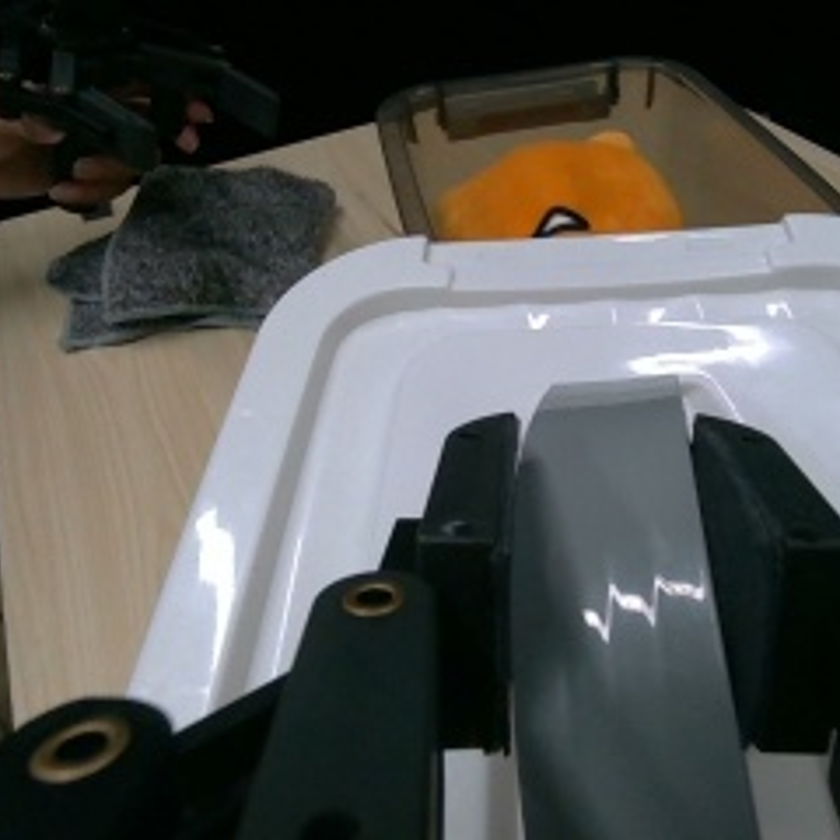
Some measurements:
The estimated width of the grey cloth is 16.8 centimeters.
